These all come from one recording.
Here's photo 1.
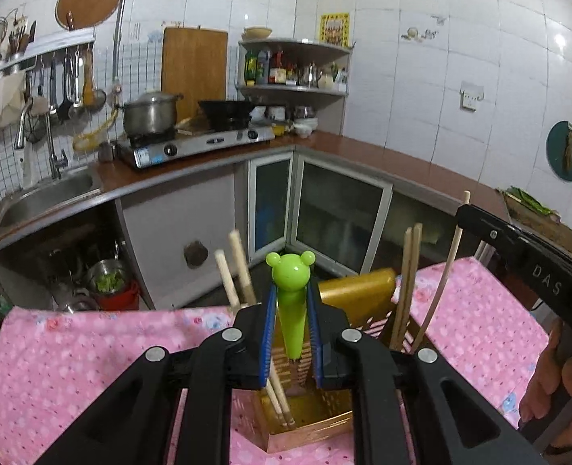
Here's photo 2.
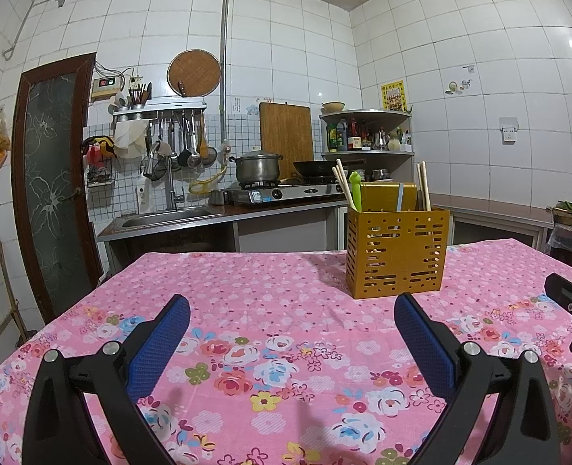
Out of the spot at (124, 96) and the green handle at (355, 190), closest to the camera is the green handle at (355, 190).
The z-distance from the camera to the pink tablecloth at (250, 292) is 38 cm.
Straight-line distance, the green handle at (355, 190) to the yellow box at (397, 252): 12 cm.
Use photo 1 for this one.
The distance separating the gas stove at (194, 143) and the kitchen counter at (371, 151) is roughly 95 cm.
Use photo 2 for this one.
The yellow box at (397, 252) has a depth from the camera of 33 cm.
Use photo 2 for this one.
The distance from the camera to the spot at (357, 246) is 34 cm.
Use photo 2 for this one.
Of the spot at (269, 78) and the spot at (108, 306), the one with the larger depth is the spot at (269, 78).
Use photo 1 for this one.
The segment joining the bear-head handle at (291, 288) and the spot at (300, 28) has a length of 212 cm.
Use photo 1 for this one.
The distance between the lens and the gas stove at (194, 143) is 90 cm.
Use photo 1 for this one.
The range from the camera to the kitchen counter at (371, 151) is 130 cm.
